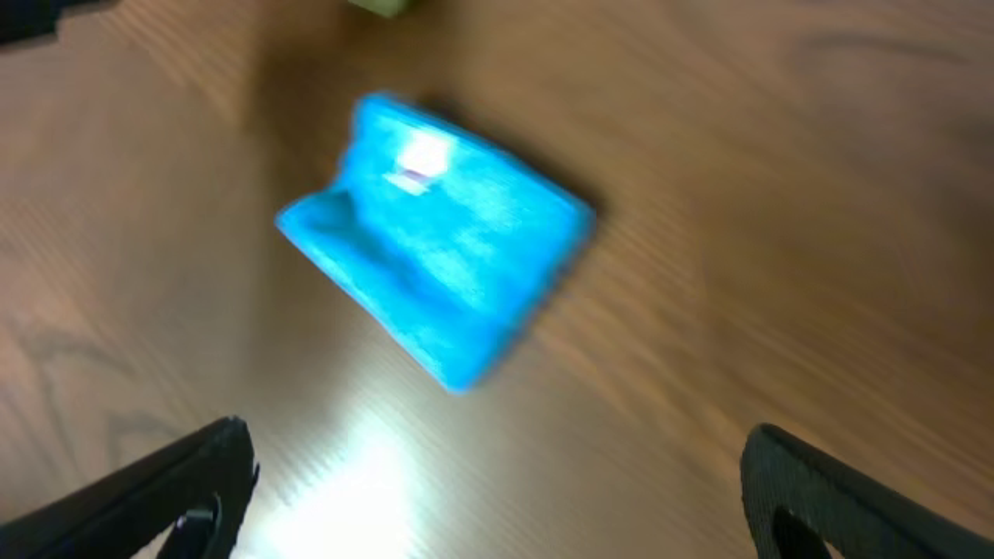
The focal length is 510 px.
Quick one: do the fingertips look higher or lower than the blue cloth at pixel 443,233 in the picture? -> In the picture, the fingertips appear lower than the blue cloth at pixel 443,233.
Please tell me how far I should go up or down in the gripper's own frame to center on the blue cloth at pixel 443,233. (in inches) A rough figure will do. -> You'd move 1 in down.
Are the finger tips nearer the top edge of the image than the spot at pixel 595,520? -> Yes.
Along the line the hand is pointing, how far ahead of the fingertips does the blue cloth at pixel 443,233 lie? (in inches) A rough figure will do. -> Around 8 in to go.
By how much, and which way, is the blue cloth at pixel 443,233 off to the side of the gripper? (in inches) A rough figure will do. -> Estimate: 1 in left.
